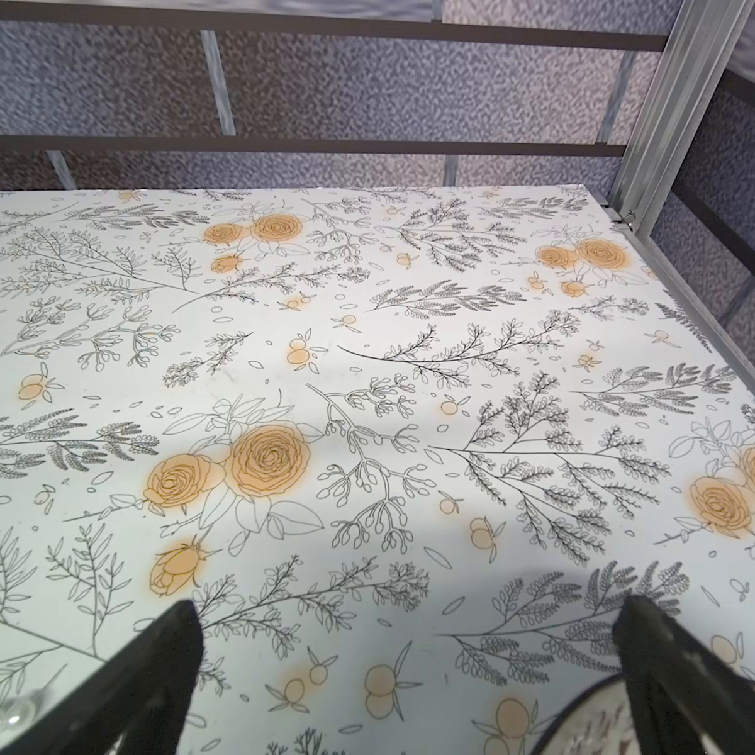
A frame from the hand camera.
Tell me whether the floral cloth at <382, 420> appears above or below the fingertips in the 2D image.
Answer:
above
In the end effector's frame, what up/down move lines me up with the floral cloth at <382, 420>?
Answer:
3.0 centimeters down
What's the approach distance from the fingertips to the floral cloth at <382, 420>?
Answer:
12.9 centimeters
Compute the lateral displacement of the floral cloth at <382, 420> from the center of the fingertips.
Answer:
1.4 centimeters left
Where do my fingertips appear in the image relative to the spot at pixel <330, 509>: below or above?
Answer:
below
